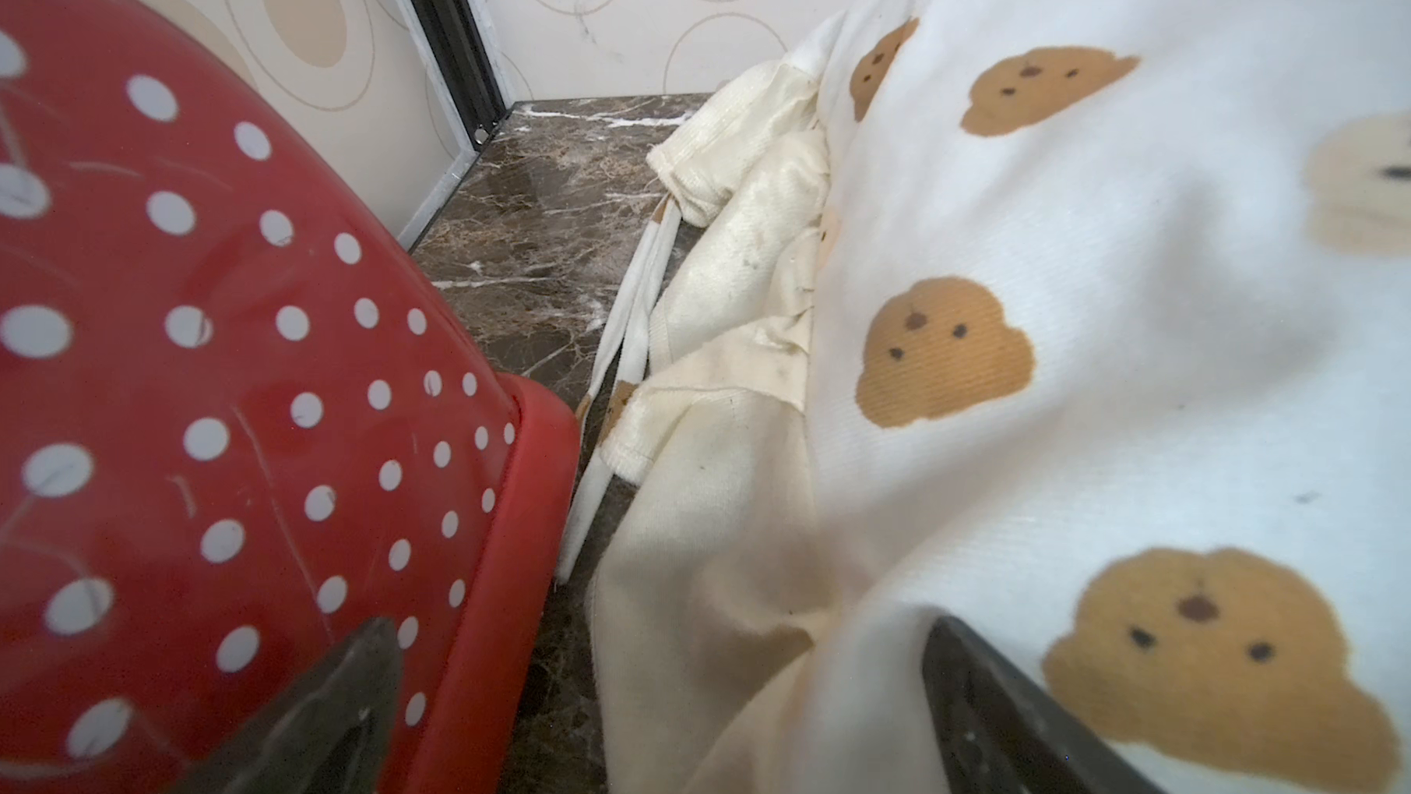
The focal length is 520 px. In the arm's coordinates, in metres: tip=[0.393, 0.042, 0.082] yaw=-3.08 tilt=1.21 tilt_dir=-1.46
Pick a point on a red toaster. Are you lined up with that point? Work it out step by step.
Red toaster: at (163, 367)
Spot straight below the gripper: (695, 710)
Offset right in the image ≈ -0.069 m
Offset up in the image ≈ 0.025 m
Image right, in the arm's axes = (cos(yaw), sin(yaw)) = (cos(-3.08), sin(-3.08)) = (-0.998, -0.062)
Image up, in the arm's axes = (-sin(yaw), cos(yaw)) = (0.062, -0.998)
Move = offset right · image right + offset up · image up = -0.069 · (-0.998, -0.062) + 0.025 · (0.062, -0.998) = (0.070, -0.021) m
New position = tip + move = (0.393, 0.042) + (0.070, -0.021) = (0.463, 0.021) m
Length of the move = √(0.070² + (-0.021)²) = 0.073 m
Lined up (within 0.02 m)? 0.073 ≥ 0.02, so no
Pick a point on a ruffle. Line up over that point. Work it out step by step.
Ruffle: at (729, 334)
Spot straight below the gripper: (695, 710)
Offset right in the image ≈ 0.019 m
Offset up in the image ≈ 0.100 m
Image right, in the arm's axes = (cos(yaw), sin(yaw)) = (cos(-3.08), sin(-3.08)) = (-0.998, -0.062)
Image up, in the arm's axes = (-sin(yaw), cos(yaw)) = (0.062, -0.998)
Move = offset right · image right + offset up · image up = 0.019 · (-0.998, -0.062) + 0.100 · (0.062, -0.998) = (-0.013, -0.101) m
New position = tip + move = (0.393, 0.042) + (-0.013, -0.101) = (0.380, -0.059) m
Length of the move = √((-0.013)² + (-0.101)²) = 0.102 m
Lined up to begin with (within 0.02 m)? 0.102 ≥ 0.02, so no
